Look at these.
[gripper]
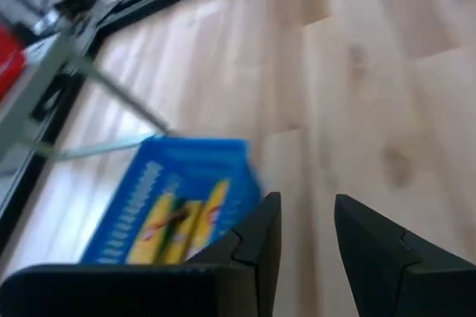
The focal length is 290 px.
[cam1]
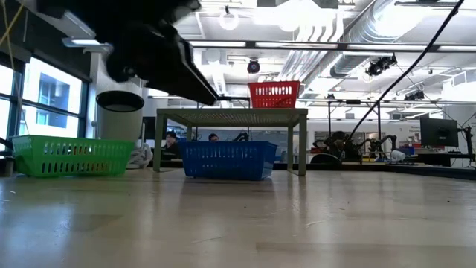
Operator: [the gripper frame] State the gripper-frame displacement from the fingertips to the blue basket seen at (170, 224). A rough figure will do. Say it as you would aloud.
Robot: ten centimetres left / seven centimetres down / ten centimetres forward
